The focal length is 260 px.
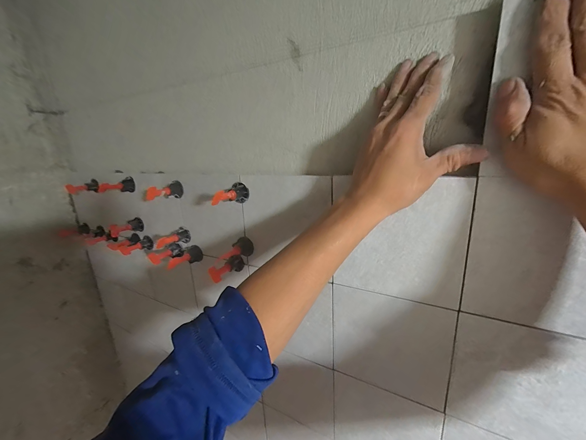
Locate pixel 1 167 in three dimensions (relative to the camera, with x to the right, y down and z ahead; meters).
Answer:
(-0.651, -0.116, 0.581)

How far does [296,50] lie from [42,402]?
102.1cm

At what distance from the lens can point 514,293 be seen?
26.2 centimetres

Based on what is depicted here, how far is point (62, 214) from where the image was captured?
674 mm

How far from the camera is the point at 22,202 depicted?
2.074 feet

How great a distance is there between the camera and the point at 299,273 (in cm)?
23.4

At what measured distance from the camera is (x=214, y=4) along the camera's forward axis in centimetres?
35.9

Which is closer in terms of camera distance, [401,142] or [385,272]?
[401,142]

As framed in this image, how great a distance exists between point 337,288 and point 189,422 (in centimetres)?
22.4

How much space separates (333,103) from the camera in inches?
12.58

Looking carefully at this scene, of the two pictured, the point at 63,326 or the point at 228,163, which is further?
the point at 63,326

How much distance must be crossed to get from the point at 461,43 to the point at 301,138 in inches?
7.49

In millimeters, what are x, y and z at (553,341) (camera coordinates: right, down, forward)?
(256, 120, 256)

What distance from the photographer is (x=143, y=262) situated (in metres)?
0.651

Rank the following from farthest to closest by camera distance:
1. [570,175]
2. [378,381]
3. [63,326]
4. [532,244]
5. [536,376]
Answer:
[63,326] > [378,381] > [536,376] > [532,244] > [570,175]

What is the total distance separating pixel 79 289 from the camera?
2.433 feet

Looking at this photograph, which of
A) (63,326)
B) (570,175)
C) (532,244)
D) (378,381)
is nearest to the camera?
(570,175)

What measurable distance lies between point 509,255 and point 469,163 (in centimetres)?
9.9

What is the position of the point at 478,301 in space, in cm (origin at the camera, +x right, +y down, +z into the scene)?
(19.9, 8.8, 28.0)

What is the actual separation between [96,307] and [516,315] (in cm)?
96.6

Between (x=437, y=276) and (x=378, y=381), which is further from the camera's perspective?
(x=378, y=381)

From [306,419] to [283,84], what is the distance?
0.548 m

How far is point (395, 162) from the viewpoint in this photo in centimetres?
23.2
